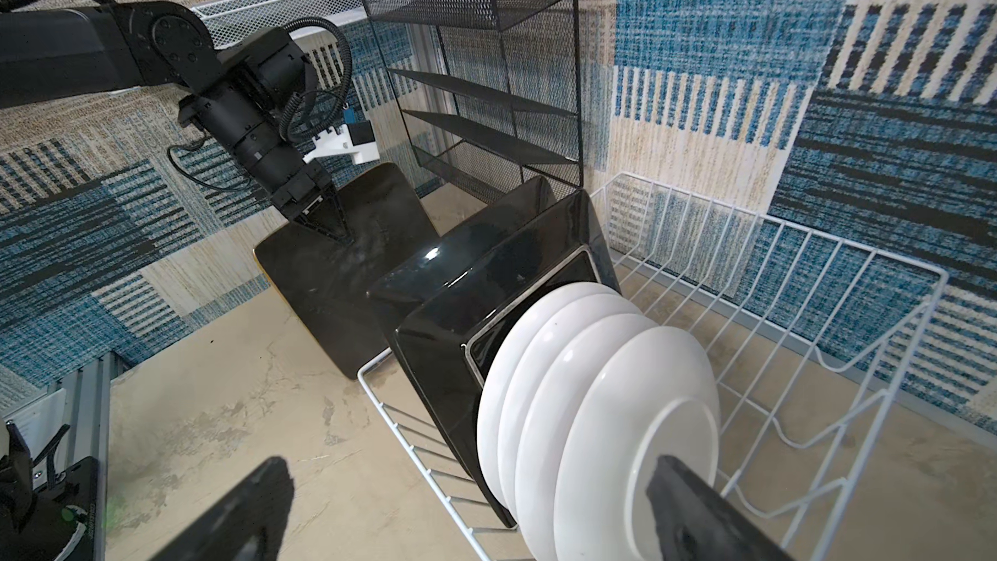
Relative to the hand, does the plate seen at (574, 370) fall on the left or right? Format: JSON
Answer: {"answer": "right"}
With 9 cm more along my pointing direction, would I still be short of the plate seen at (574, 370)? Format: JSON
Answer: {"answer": true}
